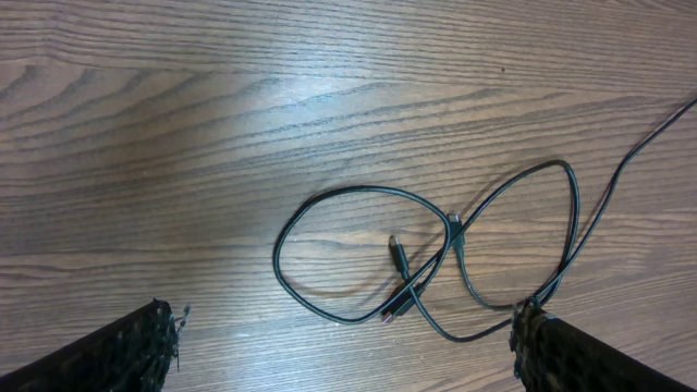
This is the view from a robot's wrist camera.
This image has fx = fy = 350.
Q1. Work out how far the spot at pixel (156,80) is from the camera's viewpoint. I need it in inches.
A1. 9.1 inches

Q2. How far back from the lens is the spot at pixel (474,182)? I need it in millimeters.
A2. 314 millimeters

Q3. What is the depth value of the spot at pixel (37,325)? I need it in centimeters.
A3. 24.3 centimeters

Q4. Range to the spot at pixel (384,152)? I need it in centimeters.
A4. 28.5 centimeters

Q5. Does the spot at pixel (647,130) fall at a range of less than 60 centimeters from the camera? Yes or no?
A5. Yes

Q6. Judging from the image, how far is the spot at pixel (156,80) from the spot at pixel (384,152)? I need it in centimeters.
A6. 17.0 centimeters

